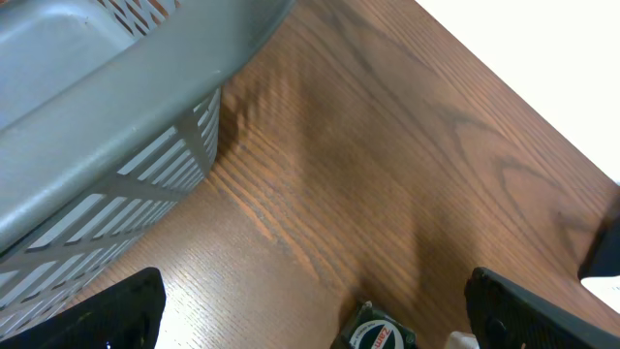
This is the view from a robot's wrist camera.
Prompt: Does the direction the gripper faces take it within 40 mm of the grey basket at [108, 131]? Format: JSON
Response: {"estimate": false}

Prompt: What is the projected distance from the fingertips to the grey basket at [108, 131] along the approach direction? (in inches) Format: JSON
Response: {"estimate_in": 0.2}

